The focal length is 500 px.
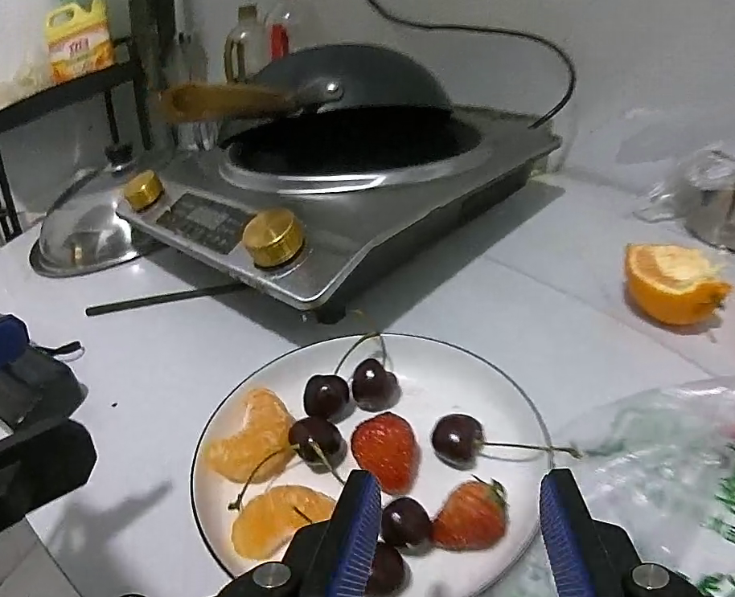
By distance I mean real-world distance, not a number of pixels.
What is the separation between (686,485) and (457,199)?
266 mm

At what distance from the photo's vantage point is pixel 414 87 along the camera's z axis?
0.529 metres

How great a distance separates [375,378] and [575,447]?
0.393 feet

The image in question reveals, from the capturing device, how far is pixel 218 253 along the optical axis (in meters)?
0.364

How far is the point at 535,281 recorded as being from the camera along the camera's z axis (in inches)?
16.36

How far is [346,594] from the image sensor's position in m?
0.079

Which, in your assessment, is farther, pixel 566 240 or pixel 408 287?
pixel 566 240

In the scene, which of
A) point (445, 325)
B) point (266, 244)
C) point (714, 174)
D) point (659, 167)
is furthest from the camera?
point (659, 167)

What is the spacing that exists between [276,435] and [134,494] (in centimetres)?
10.5

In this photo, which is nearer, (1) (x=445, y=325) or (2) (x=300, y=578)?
(2) (x=300, y=578)

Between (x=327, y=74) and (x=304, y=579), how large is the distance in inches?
19.89

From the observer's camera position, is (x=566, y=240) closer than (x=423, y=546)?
No

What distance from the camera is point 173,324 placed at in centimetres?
40.7

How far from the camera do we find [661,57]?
48.4cm

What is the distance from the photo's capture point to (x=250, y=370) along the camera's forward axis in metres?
0.349

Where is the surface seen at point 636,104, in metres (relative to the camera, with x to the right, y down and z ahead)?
(0.331, -0.262, 0.535)

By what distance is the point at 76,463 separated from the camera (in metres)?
0.102

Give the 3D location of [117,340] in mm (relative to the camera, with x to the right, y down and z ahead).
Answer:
(-222, 30, 396)

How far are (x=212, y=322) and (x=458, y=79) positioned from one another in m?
0.502

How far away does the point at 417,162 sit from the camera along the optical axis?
41.3cm

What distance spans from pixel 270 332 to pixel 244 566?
20.8 centimetres

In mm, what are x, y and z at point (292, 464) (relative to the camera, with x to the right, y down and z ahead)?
(-44, 91, 264)

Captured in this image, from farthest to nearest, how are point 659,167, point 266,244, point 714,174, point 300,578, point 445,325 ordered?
point 659,167
point 714,174
point 445,325
point 266,244
point 300,578
